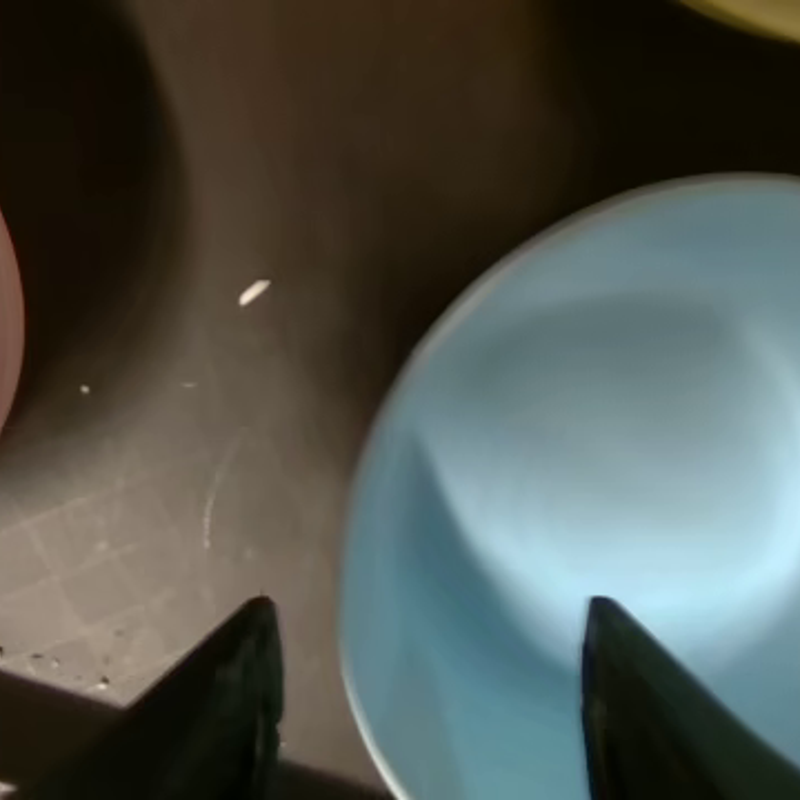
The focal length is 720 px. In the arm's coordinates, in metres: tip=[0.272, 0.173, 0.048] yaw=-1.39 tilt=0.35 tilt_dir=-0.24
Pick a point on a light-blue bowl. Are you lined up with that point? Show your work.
Light-blue bowl: pixel (723, 425)
Spot straight below the gripper: (396, 580)
Error right in the picture ≈ 0.072 m
Error up in the picture ≈ 0.022 m
Picture right, in the arm's axes = (cos(yaw), sin(yaw)) = (cos(-1.39), sin(-1.39)) = (0.180, -0.984)
Picture up, in the arm's axes = (-sin(yaw), cos(yaw)) = (0.984, 0.180)
Move = error right × picture right + error up × picture up = 0.072 × (0.180, -0.984) + 0.022 × (0.984, 0.180) = (0.035, -0.067) m
New position = tip + move = (0.272, 0.173) + (0.035, -0.067) = (0.307, 0.106) m
Length of the move = √(0.035² + (-0.067)²) = 0.076 m
Lined up (within 0.02 m)? 0.076 ≥ 0.02, so no
